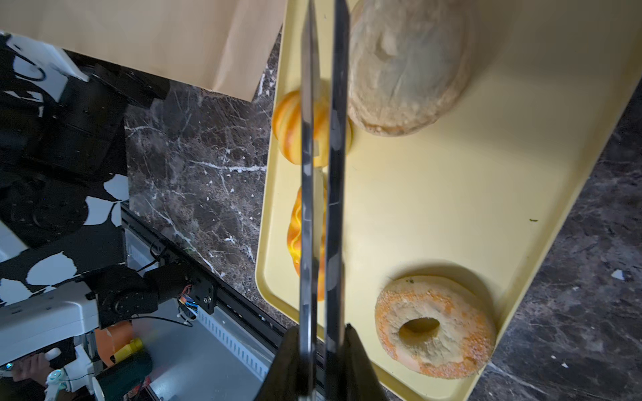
Prompt: In order to align with the paper bag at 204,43, should the arm translate left or right?
Options: left | right
Response: left

Prompt: Is the tray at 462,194 less than 400 mm from the gripper's fingertips?
Options: No | Yes
Response: Yes

Prompt: Estimate how far the bagel at 435,327 sits to the left or right of the gripper tips.
Options: 105 mm to the left | 105 mm to the right
Response: 105 mm to the right

Prompt: fingertips to the paper bag, forward component along the approach axis only?
Options: 1995 mm | 204 mm | 437 mm | 934 mm
Response: 204 mm

Prompt: How far back from the lens is the bagel at 435,327?
Options: 100 mm | 203 mm | 838 mm | 412 mm
Response: 203 mm

